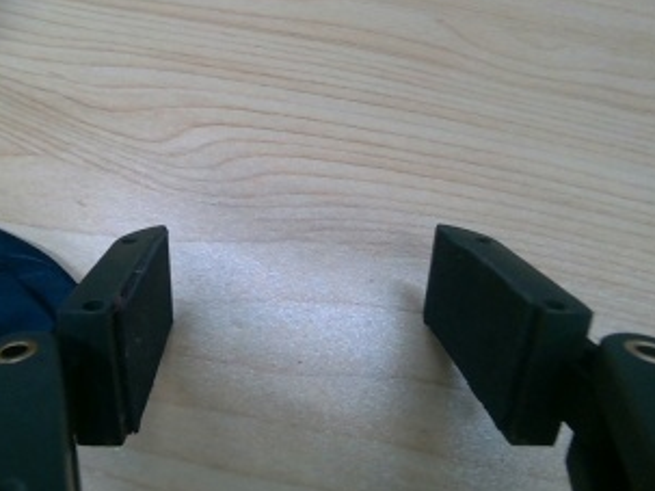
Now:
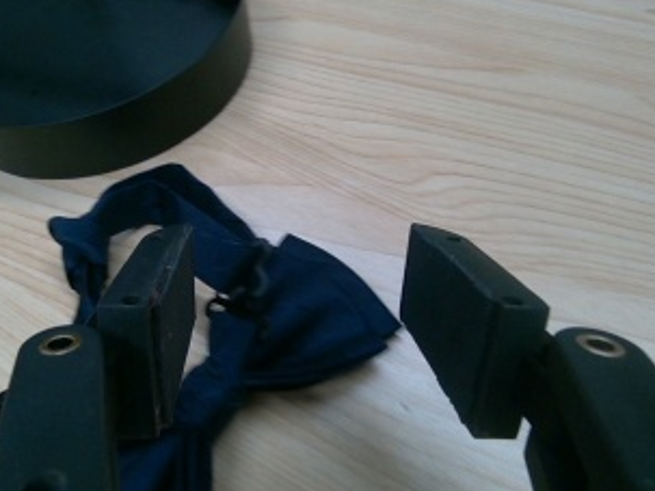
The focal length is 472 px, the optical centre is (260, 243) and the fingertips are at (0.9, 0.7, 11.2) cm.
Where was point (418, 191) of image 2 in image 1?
[171, 150]
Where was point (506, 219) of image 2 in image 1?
[276, 176]
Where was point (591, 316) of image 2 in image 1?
[370, 291]
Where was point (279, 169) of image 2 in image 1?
out of view
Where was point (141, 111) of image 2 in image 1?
out of view
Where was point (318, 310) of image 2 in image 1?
out of view
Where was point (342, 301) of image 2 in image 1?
[35, 311]
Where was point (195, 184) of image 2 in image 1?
out of view
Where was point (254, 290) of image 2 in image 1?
out of view
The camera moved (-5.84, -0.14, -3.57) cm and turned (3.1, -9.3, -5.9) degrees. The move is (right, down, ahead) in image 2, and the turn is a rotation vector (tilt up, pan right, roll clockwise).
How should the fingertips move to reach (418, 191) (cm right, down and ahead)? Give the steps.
In image 1: (171, 150)
Lens distortion: small
Without the rotation = (171, 150) rotated by (-3.1, 9.3, 5.9) degrees = (257, 173)
Disparity in x = 257 - 418 = -161 px
Pixels from centre = 257 - 260 = -3 px
Depth = (focal length * move right - pixels from centre * move ahead) / disparity = (472 * (-5.84) - (-3) * (-3.57)) / (-161) = (-2756.48 - 10.71) / (-161) = -2767.19 / (-161) = 17.2 cm
Right of the camera = (x - centre x) * depth / focal length = (418 - 260) * 17.2 / 472 = 5.8 cm
Down from the camera = (y - centre y) * depth / focal length = (191 - 243) * 17.2 / 472 = -1.9 cm
Offset = (right, down, depth) - fingertips = (5.8, -1.9, 17.2) - (0.9, 0.7, 11.2) = (4.9, -2.6, 6.0) cm
Would closing now pinch that exact spot? no
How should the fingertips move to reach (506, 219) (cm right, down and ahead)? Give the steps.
In image 1: (276, 176)
Lens distortion: small
Without the rotation = (276, 176) rotated by (-3.1, 9.3, 5.9) degrees = (359, 207)
Disparity in x = 359 - 506 = -147 px
Pixels from centre = 359 - 260 = 99 px
Depth = (focal length * move right - pixels from centre * move ahead) / disparity = (472 * (-5.84) - 99 * (-3.57)) / (-147) = (-2756.48 - (-353.43)) / (-147) = -2403.05 / (-147) = 16.3 cm
Right of the camera = (x - centre x) * depth / focal length = (506 - 260) * 16.3 / 472 = 8.5 cm
Down from the camera = (y - centre y) * depth / focal length = (219 - 243) * 16.3 / 472 = -0.8 cm
Offset = (right, down, depth) - fingertips = (8.5, -0.8, 16.3) - (0.9, 0.7, 11.2) = (7.6, -1.5, 5.1) cm
Would closing now pinch that exact spot? no
